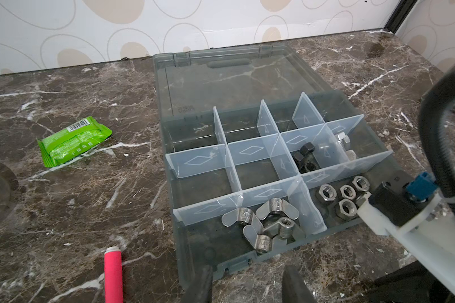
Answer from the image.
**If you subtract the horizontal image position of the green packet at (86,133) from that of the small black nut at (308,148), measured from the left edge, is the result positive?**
yes

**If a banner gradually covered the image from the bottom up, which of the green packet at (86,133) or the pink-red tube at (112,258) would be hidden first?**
the pink-red tube

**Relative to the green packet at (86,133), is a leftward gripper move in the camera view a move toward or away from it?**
toward

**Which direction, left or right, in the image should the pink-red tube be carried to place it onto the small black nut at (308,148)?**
right

